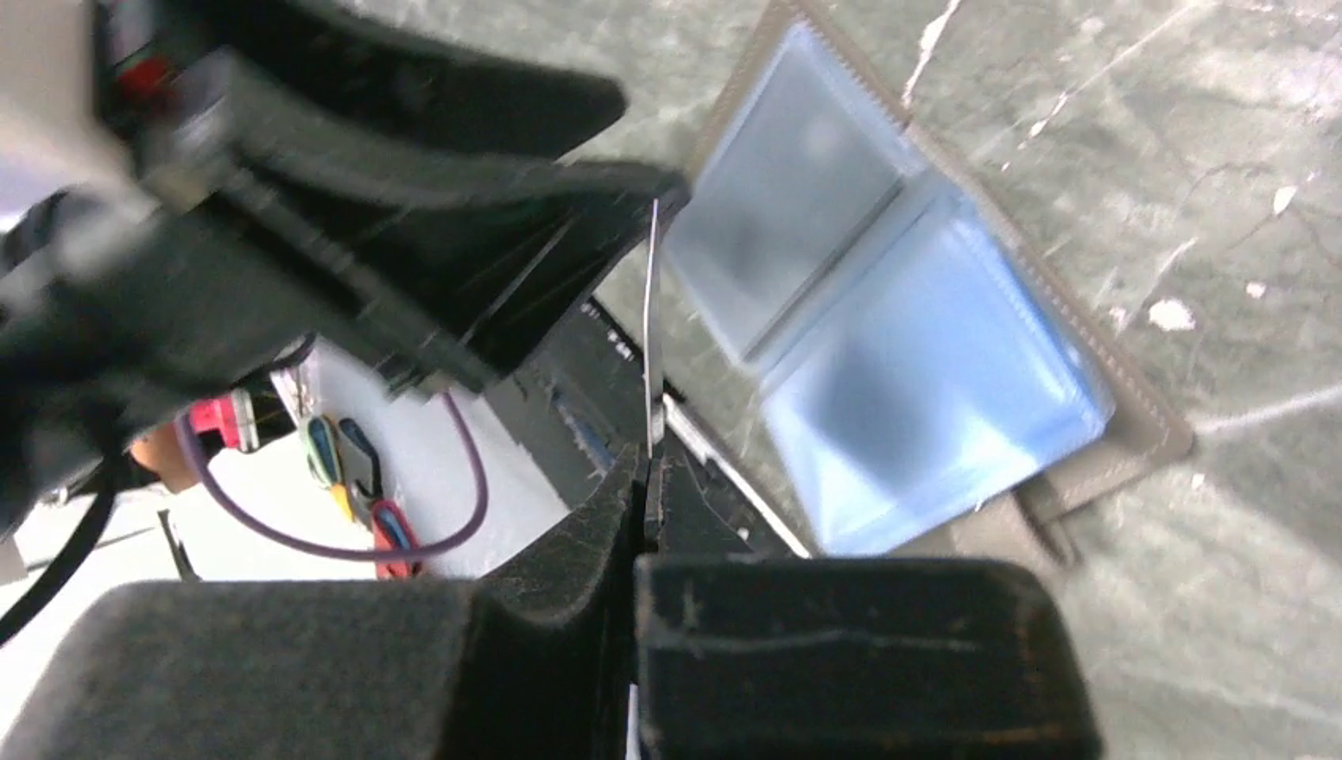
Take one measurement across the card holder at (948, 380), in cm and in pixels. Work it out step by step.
True span: about 16.0 cm
Edges: (704, 140), (1037, 524)
Apparent span = sqrt((1037 - 704)^2 + (524 - 140)^2) = 508 px
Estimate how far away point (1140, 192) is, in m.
0.148
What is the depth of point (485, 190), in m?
0.156
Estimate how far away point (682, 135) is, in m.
0.248
